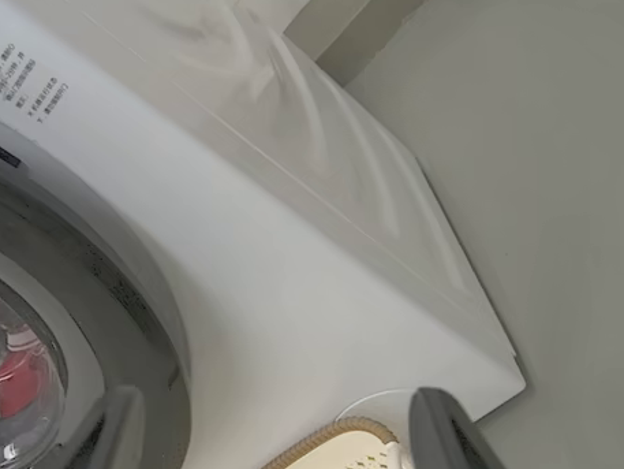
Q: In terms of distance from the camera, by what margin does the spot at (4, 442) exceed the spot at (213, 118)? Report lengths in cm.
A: 12.7cm.
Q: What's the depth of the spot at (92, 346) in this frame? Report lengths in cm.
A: 41.2cm.
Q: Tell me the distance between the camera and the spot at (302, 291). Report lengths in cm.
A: 47.6cm.
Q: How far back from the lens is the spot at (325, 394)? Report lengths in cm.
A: 54.4cm.
